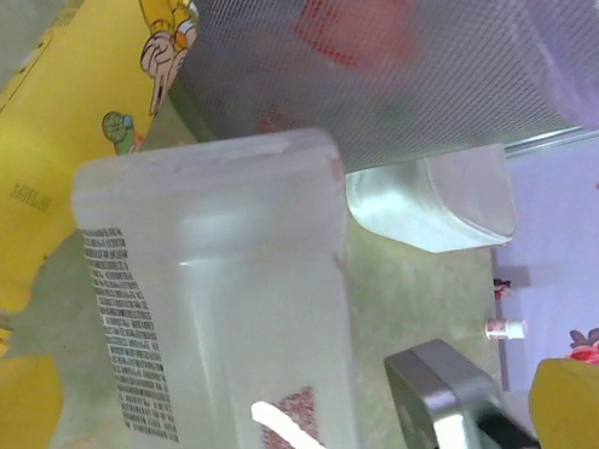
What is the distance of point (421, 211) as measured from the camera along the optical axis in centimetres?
44.2

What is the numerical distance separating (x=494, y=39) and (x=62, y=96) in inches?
7.51

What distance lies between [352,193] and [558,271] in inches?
18.88

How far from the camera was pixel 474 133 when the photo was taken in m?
0.272

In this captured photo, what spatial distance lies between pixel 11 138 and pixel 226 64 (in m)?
0.136

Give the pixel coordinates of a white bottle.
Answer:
(218, 314)

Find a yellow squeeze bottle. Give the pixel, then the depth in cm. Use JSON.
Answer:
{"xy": [61, 167], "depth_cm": 19.9}

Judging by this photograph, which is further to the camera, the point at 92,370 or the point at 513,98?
the point at 92,370

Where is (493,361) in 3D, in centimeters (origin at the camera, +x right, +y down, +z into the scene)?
(28.1, 19.8, 70.2)

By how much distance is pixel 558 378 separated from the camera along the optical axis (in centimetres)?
8.8

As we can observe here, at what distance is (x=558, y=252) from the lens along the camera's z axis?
0.777 m

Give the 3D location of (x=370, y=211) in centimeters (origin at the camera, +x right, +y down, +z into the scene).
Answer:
(7.0, -1.3, 46.8)

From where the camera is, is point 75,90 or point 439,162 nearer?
point 75,90

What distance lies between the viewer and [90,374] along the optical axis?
10.11 inches

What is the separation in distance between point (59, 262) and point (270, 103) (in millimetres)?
150

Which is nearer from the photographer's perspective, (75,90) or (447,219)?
(75,90)

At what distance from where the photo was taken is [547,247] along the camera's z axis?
790mm

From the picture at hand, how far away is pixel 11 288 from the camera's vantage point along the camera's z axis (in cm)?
19.7

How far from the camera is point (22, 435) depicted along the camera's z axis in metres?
0.083
